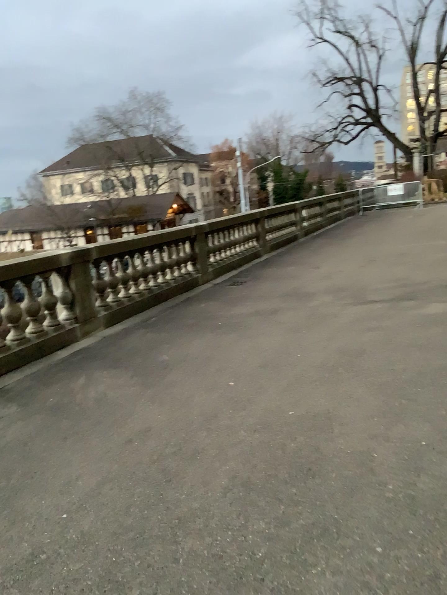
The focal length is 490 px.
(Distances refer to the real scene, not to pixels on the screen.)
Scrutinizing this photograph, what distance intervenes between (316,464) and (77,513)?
123 cm

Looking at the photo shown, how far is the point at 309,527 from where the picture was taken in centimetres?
212

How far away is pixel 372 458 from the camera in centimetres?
258

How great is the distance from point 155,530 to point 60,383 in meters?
2.55

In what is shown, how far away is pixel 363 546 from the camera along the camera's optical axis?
1.97 m

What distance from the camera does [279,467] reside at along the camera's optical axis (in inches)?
103

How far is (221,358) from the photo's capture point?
14.9 feet

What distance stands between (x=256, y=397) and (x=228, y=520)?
1337mm

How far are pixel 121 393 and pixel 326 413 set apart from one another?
1716 millimetres

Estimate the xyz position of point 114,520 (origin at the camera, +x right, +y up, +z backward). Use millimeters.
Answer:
(-512, -1088, -2328)

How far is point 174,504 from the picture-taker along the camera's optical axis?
2400mm

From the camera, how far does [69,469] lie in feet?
9.36

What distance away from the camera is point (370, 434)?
2803 millimetres

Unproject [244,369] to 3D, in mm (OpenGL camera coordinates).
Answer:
(185, -661, -4133)

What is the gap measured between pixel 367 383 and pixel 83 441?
1985mm

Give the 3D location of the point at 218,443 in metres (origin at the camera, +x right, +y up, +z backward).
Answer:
(-0.02, -0.91, -2.93)

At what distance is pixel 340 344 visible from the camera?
14.8 feet

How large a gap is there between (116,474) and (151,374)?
1643 mm
